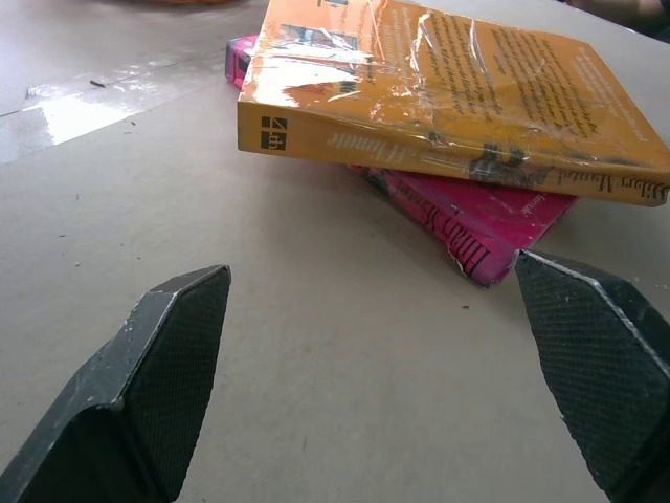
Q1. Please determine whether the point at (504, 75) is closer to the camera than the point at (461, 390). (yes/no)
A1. No

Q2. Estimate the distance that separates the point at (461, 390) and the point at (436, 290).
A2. 4 cm

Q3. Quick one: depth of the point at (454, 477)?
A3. 12 cm

